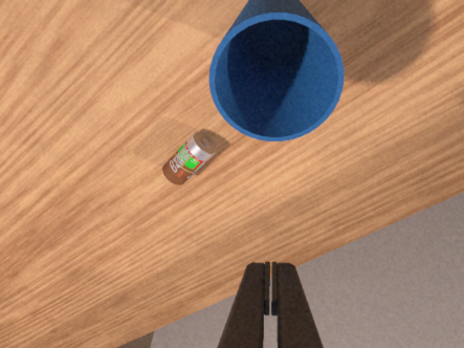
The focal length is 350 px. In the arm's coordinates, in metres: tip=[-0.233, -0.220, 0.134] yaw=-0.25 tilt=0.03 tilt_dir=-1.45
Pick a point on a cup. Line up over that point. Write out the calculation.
Cup: pixel (275, 71)
Spot straight below the gripper: (269, 127)
Offset right in the image ≈ 0.004 m
Offset up in the image ≈ 0.007 m
Image right, in the arm's axes = (cos(yaw), sin(yaw)) = (cos(-0.25), sin(-0.25)) = (0.969, -0.247)
Image up, in the arm's axes = (-sin(yaw), cos(yaw)) = (0.247, 0.969)
Move = offset right × image right + offset up × image up = 0.004 × (0.969, -0.247) + 0.007 × (0.247, 0.969) = (0.006, 0.006) m
Goal = tip + move = (-0.233, -0.220) + (0.006, 0.006) = (-0.227, -0.214) m
Distance to move = √(0.006² + 0.006²) = 0.008 m
Lined up already (within 0.02 m)? 0.008 < 0.02, so yes
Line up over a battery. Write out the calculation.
Battery: pixel (189, 158)
Spot straight below the gripper: (269, 127)
Offset right in the image ≈ -0.071 m
Offset up in the image ≈ -0.073 m
Image right, in the arm's axes = (cos(yaw), sin(yaw)) = (cos(-0.25), sin(-0.25)) = (0.969, -0.247)
Image up, in the arm's axes = (-sin(yaw), cos(yaw)) = (0.247, 0.969)
Move = offset right × image right + offset up × image up = -0.071 × (0.969, -0.247) + (-0.073) × (0.247, 0.969) = (-0.087, -0.053) m
Goal = tip + move = (-0.233, -0.220) + (-0.087, -0.053) = (-0.320, -0.273) m
Distance to move = √((-0.087)² + (-0.053)²) = 0.102 m
Lined up already (within 0.02 m)? 0.102 ≥ 0.02, so no
